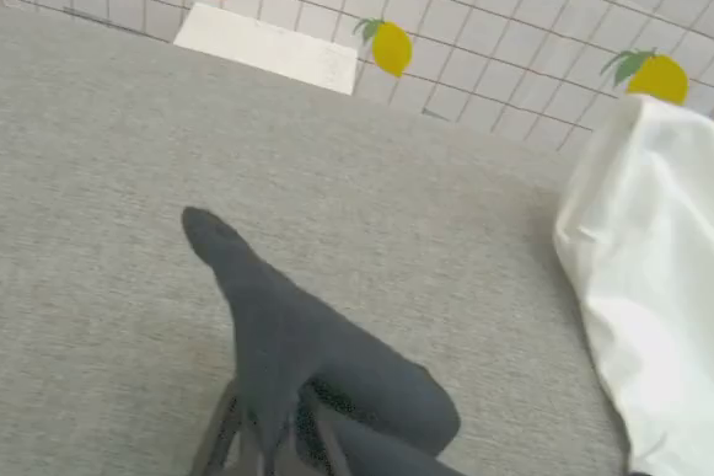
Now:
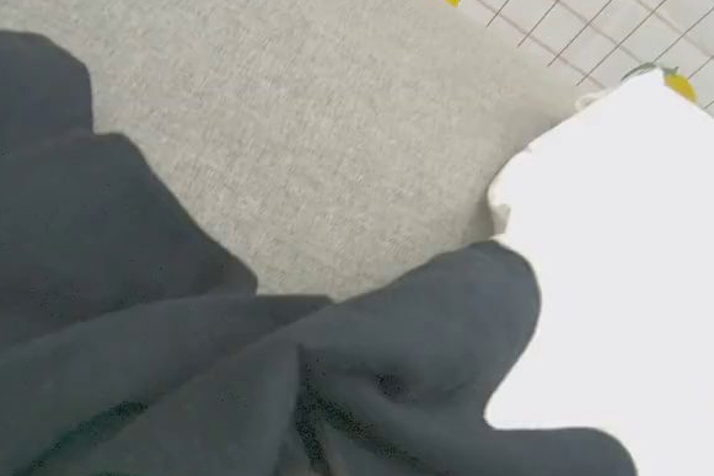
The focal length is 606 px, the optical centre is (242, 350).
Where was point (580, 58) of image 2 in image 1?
[551, 65]
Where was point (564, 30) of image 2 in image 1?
[527, 43]
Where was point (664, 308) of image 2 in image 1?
[665, 423]
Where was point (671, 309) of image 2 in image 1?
[675, 421]
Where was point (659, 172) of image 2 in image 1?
[626, 260]
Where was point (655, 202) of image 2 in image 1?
[629, 297]
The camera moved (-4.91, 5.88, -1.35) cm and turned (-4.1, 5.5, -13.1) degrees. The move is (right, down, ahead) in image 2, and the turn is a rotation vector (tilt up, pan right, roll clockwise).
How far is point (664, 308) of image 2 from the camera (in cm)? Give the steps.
In image 1: (665, 423)
Lens distortion: too large to triangulate
Estimated depth ~ 24.1 cm
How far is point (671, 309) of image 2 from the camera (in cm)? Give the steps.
In image 1: (675, 421)
Lens distortion: too large to triangulate
Estimated depth ~ 24.3 cm
